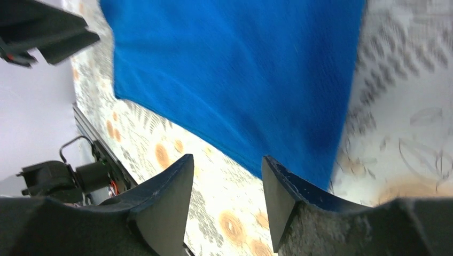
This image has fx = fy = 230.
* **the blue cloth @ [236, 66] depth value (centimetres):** 18.9
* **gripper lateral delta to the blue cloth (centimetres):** right by 0.7
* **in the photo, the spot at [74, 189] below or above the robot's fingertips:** below
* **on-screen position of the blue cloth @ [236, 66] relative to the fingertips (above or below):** above
